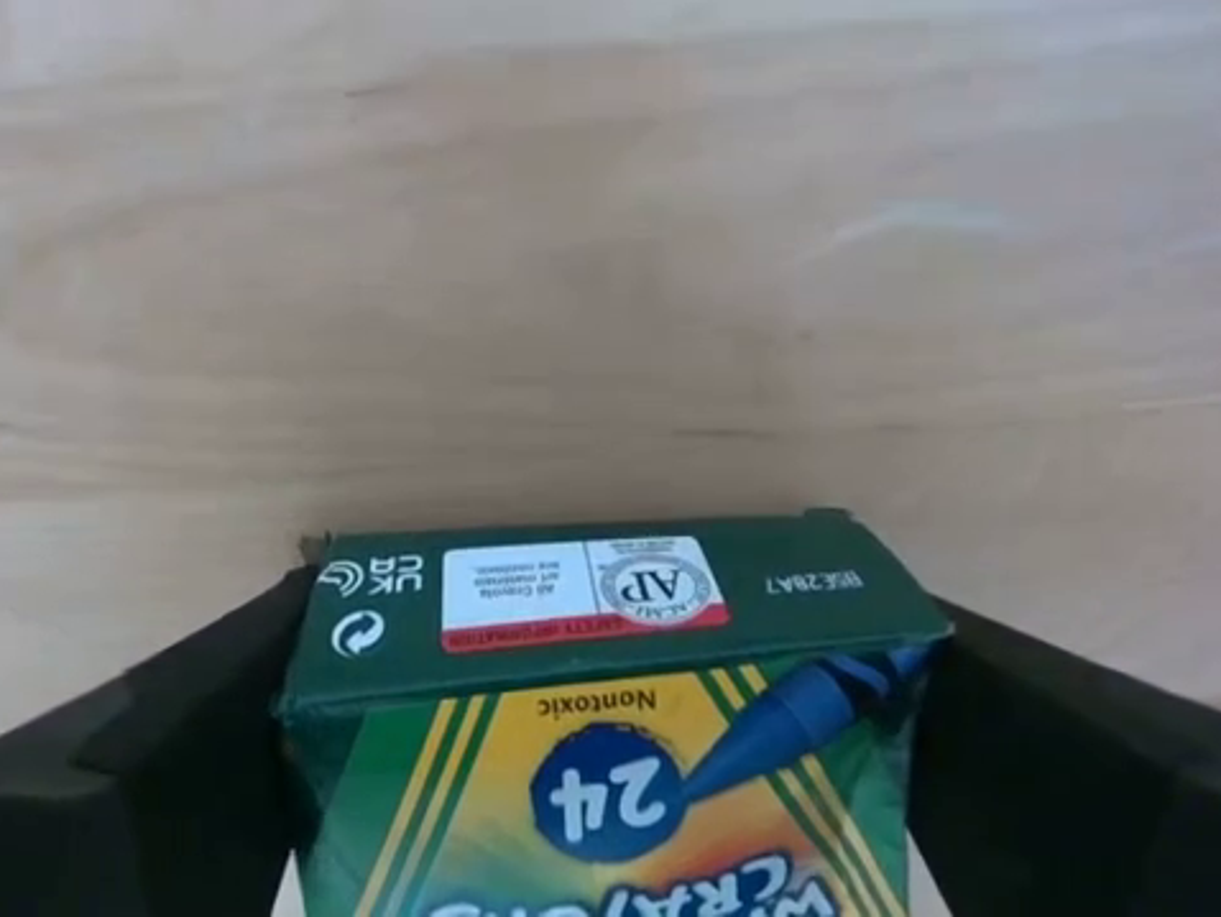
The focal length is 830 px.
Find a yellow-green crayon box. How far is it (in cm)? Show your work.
Pixel: (601, 701)
Endpoints: (282, 713), (910, 713)
Size in pixels = 910 - 282 = 628 px
Real size ≈ 6.3 cm
Depth = focal length · real size / size in pixels = 830 · 6.3 / 628 = 8.3 cm
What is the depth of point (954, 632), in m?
0.08
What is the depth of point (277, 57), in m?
0.09
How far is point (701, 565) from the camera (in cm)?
9.2
